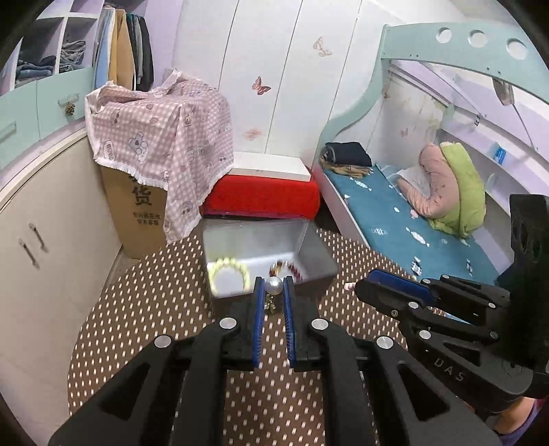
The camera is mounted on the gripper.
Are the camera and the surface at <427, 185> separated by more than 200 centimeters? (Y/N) N
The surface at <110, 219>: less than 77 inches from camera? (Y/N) Y
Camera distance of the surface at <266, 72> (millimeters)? 1119 millimeters
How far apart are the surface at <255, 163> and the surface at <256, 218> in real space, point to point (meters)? 0.398 meters
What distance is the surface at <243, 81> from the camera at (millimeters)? 1145 millimeters
